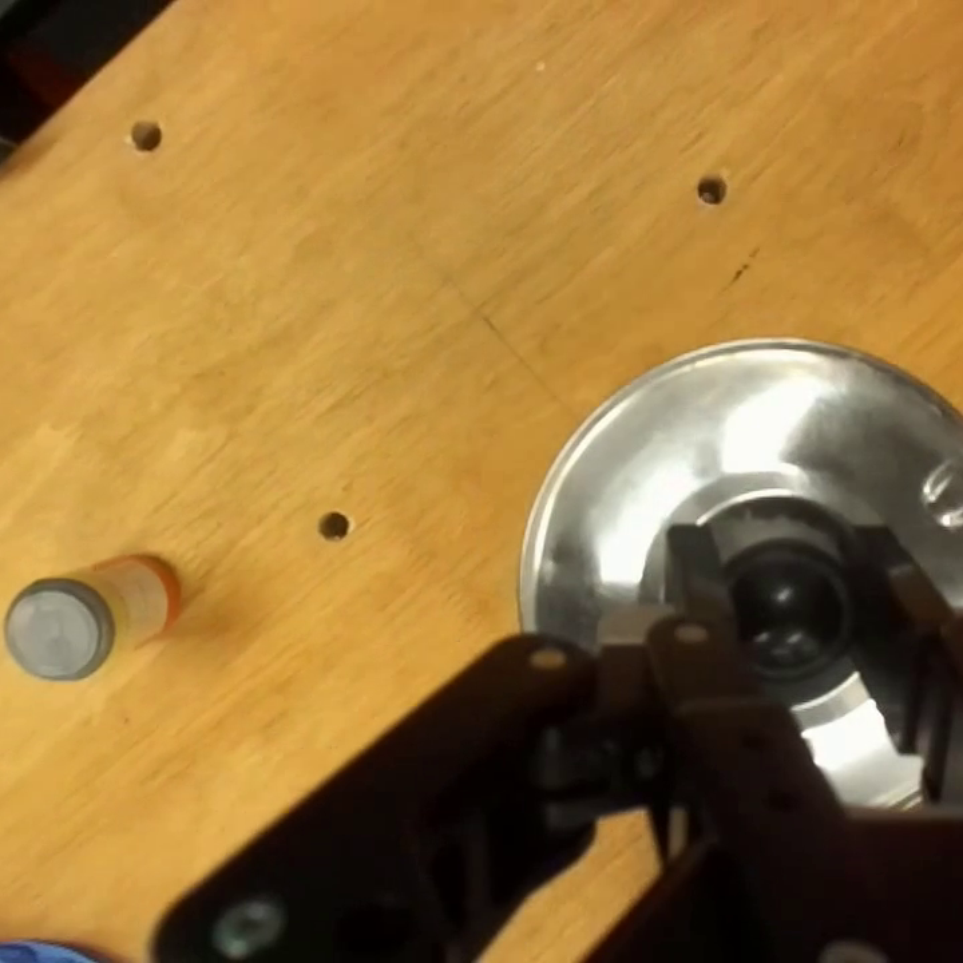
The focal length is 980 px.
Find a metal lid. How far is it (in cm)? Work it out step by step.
Pixel: (59, 626)
Edge pixels: (4, 629), (113, 629)
Apparent size = 113 - 4 = 109 px
True size ~ 2.7 cm
Distance = focal length * true size / apparent size = 980 * 2.7 / 109 = 24.3 cm
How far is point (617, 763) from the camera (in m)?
0.12
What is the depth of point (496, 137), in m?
0.30
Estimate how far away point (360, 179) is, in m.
0.30
